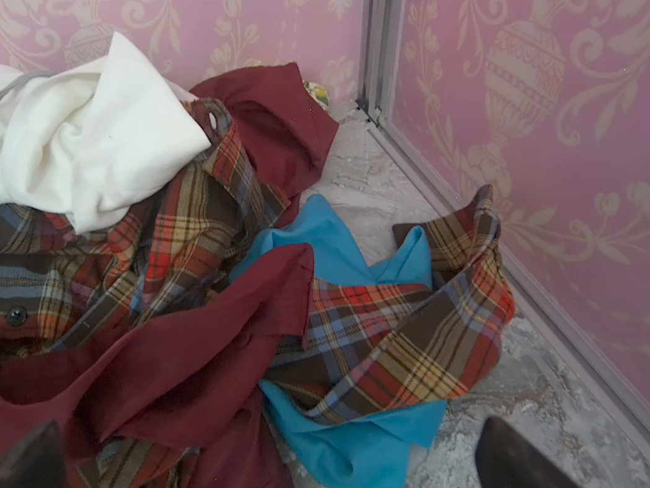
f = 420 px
<question>To group a napkin with the wallpaper at (629, 38), which side of the photo, left or right, should it be placed on?</question>
<answer>Right</answer>
<question>Which gripper side, right or left, should face away from the wallpaper at (629, 38) for a sideways push, as the camera sees it?</question>
<answer>Left</answer>
<question>Suppose a robot must pull the white garment at (86, 139), not push it, so it lines up with the image centre. Which side of the white garment at (86, 139) should the gripper hold, right or left?</question>
<answer>Right</answer>
<question>Drag the white garment at (86, 139) horizontally toward the nearest side edge of the frame. Which of its sides is at the front, right or left?</question>
<answer>Left</answer>
